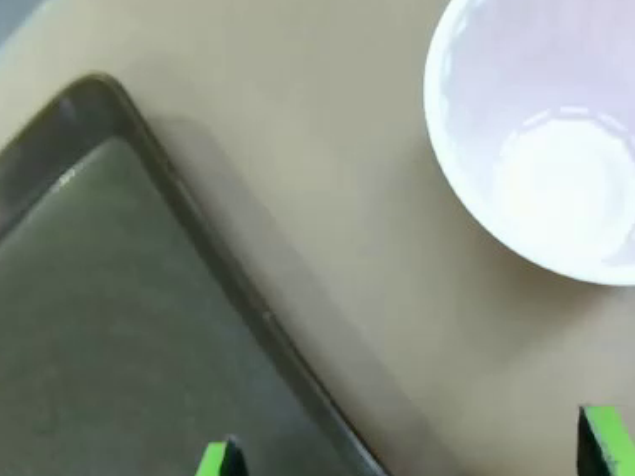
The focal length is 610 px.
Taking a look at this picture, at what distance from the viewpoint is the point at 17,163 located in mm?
263

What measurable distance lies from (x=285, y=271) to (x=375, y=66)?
0.096 m

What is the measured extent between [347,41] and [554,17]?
0.346 feet

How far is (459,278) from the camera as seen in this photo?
0.788ft

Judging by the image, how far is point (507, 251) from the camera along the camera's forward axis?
238 millimetres

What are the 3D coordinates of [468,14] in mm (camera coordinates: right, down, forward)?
(41, -62, 159)

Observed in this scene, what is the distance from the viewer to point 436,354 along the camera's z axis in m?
0.237

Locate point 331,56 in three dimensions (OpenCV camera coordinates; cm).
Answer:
(0.5, -7.9, 26.2)

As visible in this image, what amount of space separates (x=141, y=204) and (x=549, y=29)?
0.179m

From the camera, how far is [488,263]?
9.42 inches

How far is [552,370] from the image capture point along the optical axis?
9.03 inches

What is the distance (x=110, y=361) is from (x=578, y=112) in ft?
0.705

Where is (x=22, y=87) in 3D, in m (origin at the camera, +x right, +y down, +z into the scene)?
(-0.152, -0.074, 0.284)

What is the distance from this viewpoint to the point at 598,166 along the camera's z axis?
210 mm

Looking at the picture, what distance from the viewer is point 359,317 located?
0.800 feet

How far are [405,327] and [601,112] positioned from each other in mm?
113

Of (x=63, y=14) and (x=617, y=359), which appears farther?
(x=63, y=14)

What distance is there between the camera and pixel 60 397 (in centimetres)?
25.0

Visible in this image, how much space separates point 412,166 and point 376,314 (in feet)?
0.204

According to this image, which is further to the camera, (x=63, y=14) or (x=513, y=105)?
(x=63, y=14)
